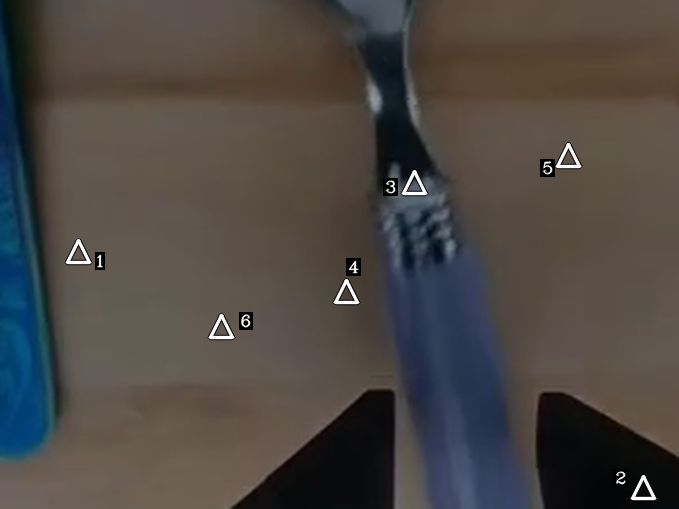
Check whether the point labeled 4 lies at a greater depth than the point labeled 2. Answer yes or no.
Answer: yes
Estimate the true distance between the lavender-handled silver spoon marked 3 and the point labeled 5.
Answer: 0.021 m
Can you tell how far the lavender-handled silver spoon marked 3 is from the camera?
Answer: 0.099 m
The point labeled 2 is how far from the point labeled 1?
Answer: 0.082 m
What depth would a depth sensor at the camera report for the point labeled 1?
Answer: 0.110 m
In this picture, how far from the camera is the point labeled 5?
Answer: 0.098 m
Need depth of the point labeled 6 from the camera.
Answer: 0.115 m
